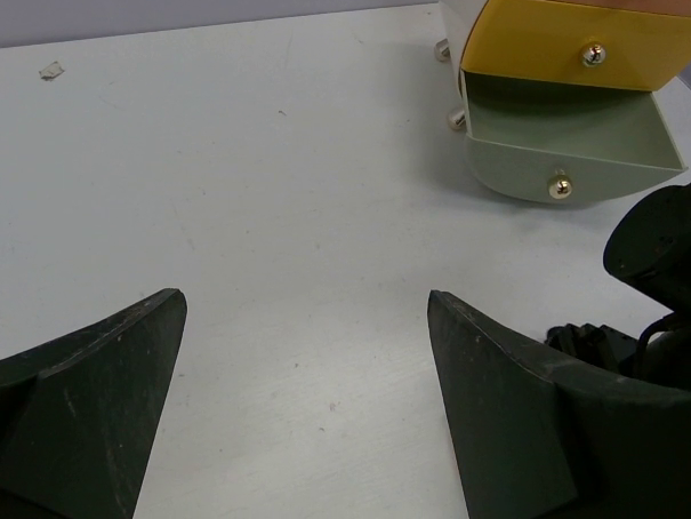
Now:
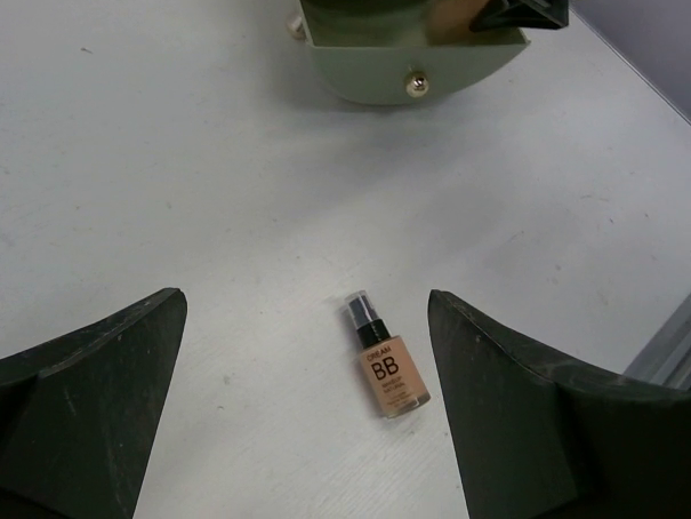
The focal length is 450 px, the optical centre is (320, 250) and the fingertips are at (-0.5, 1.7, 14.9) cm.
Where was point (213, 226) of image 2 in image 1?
[349, 273]
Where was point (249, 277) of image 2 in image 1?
[371, 323]
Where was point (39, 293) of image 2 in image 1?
[204, 291]
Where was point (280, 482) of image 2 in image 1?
[357, 515]
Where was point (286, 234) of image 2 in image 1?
[410, 294]
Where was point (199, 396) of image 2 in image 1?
[305, 413]
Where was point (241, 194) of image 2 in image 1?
[379, 251]
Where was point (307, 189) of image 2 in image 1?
[437, 259]
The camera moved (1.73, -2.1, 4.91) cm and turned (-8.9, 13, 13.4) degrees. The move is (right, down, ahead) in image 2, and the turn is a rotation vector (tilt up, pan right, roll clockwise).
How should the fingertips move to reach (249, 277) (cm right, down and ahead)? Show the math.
Match in image 1: (371, 323)
Lens distortion: small
With the camera's turn undone = (371, 323) rotated by (8.9, -13, -13.4) degrees = (276, 251)
Parallax in x = 276 − 249 = 27 px
Pixels from centre = 276 − 320 = -44 px
Depth = (focal length × move right − pixels from centre × move ahead) ÷ parallax = (450 × 1.73 − (-44) × 4.91) ÷ 27 = (778.5 − (-216.04)) ÷ 27 = 994.54 ÷ 27 = 36.8 cm
Right of the camera = (x − centre x) × depth ÷ focal length = (249 − 320) × 36.8 ÷ 450 = -5.8 cm
Down from the camera = (y − centre y) × depth ÷ focal length = (277 − 250) × 36.8 ÷ 450 = 2.2 cm
Offset = (right, down, depth) − fingertips = (-5.8, 2.2, 36.8) − (-0.5, 1.7, 14.9) = (-5.3, 0.5, 21.9) cm
Between the fingers? no
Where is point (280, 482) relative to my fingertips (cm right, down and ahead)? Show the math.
Match in image 1: (357, 515)
Lens distortion: small
With the camera's turn undone = (357, 515) rotated by (8.9, -13, -13.4) degrees = (304, 424)
Parallax in y = 424 − 482 = -58 px
Pixels from centre = 424 − 250 = 174 px
Depth = (focal length × move down − pixels from centre × move ahead) ÷ parallax = (450 × (-2.1) − 174 × 4.91) ÷ (-58) = (-945 − 854.34) ÷ (-58) = -1799.34 ÷ (-58) = 31.0 cm
Right of the camera ≈ -2.8 cm
Down from the camera ≈ 16.2 cm
Offset = (right, down, depth) − fingertips = (-2.8, 16.2, 31.0) − (-0.5, 1.7, 14.9) = (-2.3, 14.5, 16.1) cm
Between the fingers? no
